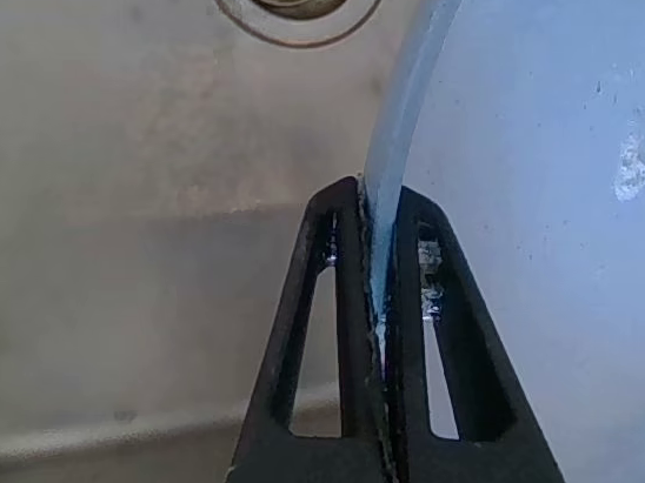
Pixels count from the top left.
camera to the surface at (248, 330) distance pls
A rough figure will do.
=> 45 cm.
camera to the surface at (452, 266) distance pls
A rough figure will do.
=> 11 cm.
camera to the surface at (117, 129) distance pls
A rough figure will do.
=> 43 cm.
camera to the surface at (636, 187) distance pls
A rough figure will do.
=> 19 cm.
camera to the surface at (132, 391) distance pls
A rough figure will do.
=> 43 cm.
camera to the surface at (135, 92) distance pls
A rough figure will do.
=> 43 cm.
